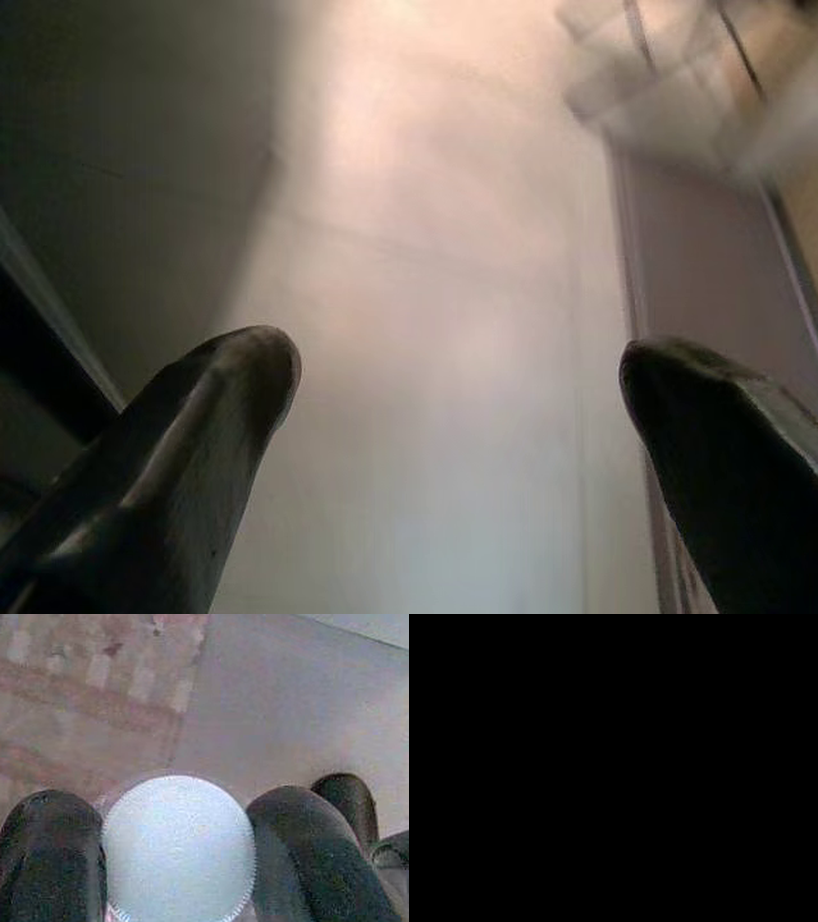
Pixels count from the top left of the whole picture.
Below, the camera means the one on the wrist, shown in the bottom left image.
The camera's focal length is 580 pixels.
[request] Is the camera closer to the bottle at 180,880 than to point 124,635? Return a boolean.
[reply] True
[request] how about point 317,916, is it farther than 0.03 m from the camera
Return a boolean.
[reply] True
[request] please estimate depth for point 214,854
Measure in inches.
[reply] Roughly 3.8 in from the viewpoint.
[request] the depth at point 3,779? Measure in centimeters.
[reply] Maybe 67.3 cm.
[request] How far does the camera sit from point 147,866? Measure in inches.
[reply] About 3.7 in.
